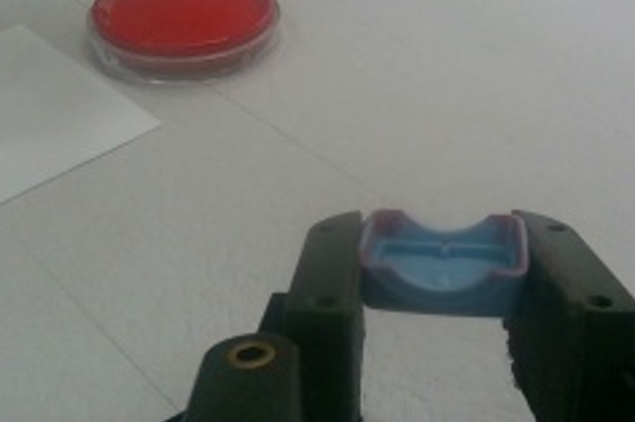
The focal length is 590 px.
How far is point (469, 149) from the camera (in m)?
0.221
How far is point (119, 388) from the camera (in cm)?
14.5
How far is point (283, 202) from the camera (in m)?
0.194
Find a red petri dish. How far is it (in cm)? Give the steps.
Pixel: (184, 20)
Edge pixels: (90, 24), (275, 24)
Apparent span = 275 - 90 = 185 px
Physical span ~ 7.4 cm
Distance from the camera = focal length * physical span / apparent span = 590 * 7.4 / 185 = 23.6 cm
